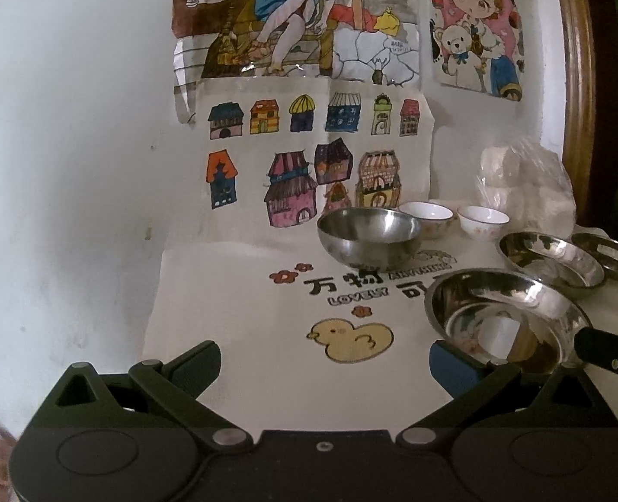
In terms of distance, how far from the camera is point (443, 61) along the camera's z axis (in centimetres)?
44.5

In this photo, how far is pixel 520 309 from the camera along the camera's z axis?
0.869ft

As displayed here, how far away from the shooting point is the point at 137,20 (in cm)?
30.4

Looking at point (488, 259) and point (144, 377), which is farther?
point (488, 259)

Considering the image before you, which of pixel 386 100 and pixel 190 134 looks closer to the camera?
pixel 190 134

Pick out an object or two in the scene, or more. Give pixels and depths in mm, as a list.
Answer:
- wall [62,184]: 355 mm

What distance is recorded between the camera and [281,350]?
0.254 m

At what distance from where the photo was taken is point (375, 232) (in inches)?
15.79

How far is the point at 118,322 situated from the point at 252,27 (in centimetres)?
48.9

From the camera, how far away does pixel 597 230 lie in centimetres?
44.5

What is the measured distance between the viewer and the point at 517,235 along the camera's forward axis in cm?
37.8

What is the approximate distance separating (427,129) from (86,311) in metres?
0.636

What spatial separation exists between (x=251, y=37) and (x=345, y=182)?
0.258 meters

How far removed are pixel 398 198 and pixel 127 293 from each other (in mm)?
462

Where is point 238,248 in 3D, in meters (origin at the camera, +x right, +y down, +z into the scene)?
(-0.096, -0.004, 0.437)

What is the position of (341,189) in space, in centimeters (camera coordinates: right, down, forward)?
(4.9, -9.4, 48.8)

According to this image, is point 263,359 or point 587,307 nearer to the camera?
point 263,359

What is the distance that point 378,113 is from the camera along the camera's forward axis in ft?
1.504
